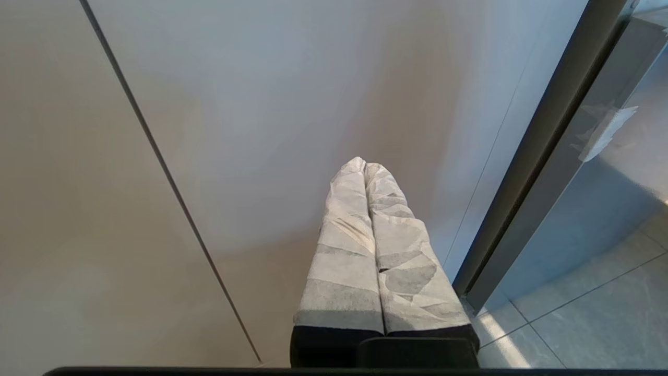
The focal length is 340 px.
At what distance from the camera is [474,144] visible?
0.517m

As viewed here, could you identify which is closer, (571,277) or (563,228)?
(563,228)

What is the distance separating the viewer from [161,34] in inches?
9.77

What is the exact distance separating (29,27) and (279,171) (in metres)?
0.229

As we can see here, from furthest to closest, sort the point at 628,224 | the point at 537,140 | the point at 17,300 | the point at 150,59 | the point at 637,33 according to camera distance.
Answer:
the point at 628,224
the point at 537,140
the point at 637,33
the point at 17,300
the point at 150,59

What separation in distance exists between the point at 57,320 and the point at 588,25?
75.4 cm

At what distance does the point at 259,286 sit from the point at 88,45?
1.270ft

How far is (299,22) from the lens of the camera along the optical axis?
0.285 meters

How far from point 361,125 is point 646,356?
3.419 ft

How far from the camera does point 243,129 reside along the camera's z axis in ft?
1.084

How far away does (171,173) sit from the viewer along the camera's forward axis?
1.078ft

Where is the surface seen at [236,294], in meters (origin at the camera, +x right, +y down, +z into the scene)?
(-0.146, 0.158, 0.515)

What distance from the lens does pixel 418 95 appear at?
0.398 m

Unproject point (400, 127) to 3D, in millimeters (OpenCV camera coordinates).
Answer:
(83, -76, 422)

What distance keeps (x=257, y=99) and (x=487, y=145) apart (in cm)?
38.2

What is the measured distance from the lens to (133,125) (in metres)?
0.282

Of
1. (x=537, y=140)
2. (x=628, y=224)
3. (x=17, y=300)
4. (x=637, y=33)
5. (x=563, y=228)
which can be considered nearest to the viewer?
(x=17, y=300)

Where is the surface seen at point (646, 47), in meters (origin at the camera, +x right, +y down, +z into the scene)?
(0.377, -0.170, 0.412)

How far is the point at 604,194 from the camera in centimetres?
65.8

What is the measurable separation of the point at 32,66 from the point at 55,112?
0.035 m

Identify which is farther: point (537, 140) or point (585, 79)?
point (537, 140)

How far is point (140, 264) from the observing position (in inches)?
15.37

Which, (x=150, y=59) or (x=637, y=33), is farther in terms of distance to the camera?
(x=637, y=33)
